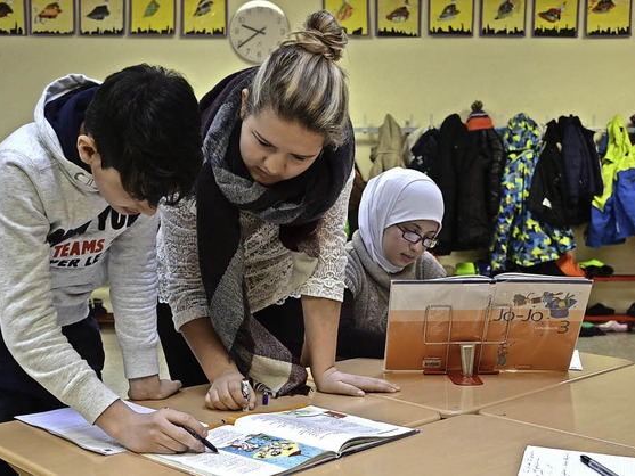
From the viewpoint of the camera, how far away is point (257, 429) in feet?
4.13

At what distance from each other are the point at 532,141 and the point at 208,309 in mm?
3932

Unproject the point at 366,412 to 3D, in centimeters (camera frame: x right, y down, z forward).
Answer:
(9, 32, 142)

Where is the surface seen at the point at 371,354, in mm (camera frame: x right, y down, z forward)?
(144, 315, 2122)

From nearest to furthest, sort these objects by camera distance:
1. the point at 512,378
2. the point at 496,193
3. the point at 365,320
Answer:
the point at 512,378 → the point at 365,320 → the point at 496,193

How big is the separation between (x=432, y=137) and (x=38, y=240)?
4043 millimetres

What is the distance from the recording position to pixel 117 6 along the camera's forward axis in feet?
16.6

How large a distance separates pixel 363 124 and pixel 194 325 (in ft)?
12.5

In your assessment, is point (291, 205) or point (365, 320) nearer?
point (291, 205)

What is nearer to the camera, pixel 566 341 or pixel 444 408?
pixel 444 408

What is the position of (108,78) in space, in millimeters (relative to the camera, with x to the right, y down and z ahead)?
(-306, -235, 1150)

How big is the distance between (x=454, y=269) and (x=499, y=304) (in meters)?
3.51

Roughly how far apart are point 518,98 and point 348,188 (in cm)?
392

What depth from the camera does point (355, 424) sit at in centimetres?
129

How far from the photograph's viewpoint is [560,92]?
5307mm

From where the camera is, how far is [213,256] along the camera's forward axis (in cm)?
148

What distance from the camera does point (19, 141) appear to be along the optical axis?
1216mm

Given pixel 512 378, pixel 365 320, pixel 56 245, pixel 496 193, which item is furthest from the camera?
pixel 496 193

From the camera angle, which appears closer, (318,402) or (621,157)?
(318,402)

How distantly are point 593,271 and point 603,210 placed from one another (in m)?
0.42

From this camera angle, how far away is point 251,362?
153 centimetres

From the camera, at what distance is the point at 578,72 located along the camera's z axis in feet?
17.5

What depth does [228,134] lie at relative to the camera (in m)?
1.50
